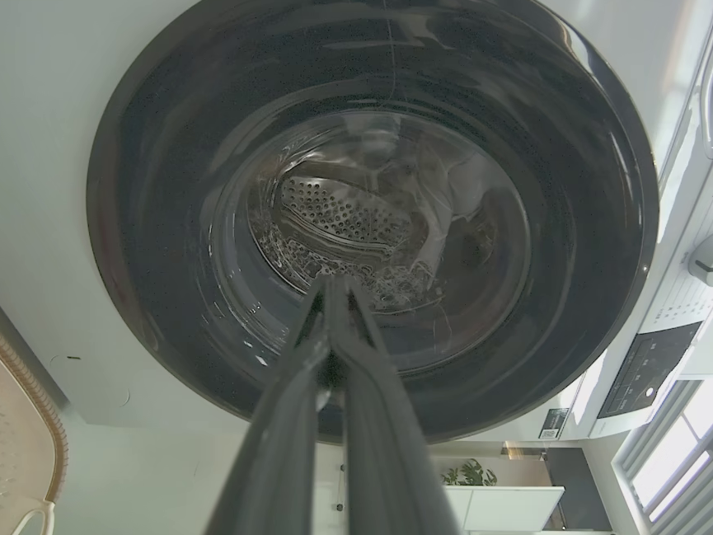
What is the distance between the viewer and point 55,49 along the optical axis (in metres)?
0.271

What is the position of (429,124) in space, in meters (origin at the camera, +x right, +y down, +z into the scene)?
(0.054, -0.106, 0.304)

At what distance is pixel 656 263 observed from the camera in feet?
1.291

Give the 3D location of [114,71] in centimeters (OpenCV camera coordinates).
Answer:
(-17.5, -14.3, 27.7)

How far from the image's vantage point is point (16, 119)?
29.7 centimetres

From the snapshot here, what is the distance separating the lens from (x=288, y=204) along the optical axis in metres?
0.368

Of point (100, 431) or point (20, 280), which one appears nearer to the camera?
point (20, 280)

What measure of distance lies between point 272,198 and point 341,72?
12.7cm

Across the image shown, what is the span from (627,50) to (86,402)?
0.670m

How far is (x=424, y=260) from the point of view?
1.269 feet

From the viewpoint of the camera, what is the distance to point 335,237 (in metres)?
0.388

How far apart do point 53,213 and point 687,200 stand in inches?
22.06

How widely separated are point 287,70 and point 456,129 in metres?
0.128

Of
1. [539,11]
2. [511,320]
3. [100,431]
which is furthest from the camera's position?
[100,431]

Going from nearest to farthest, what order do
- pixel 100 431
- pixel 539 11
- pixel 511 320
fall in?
pixel 539 11 → pixel 511 320 → pixel 100 431

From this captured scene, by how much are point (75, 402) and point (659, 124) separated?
695mm

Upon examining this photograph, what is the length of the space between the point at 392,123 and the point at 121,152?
20.4cm

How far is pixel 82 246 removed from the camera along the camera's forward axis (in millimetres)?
359

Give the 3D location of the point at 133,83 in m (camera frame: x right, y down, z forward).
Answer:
(-0.154, -0.128, 0.265)

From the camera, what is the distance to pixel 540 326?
1.173ft

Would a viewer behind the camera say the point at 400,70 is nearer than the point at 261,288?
Yes

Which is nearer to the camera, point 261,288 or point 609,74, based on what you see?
point 609,74

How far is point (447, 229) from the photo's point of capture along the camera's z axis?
36.2cm
